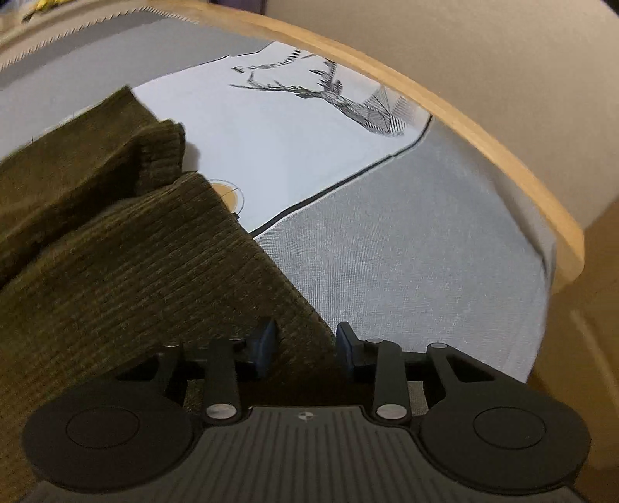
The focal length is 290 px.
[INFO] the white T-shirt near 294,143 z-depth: 27.9 cm.
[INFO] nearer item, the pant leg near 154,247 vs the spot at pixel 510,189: The pant leg near 154,247.
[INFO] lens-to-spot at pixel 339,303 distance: 18.5 cm.
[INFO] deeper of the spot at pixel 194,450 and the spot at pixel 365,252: The spot at pixel 365,252.
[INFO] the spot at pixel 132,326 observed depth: 12.4 cm.
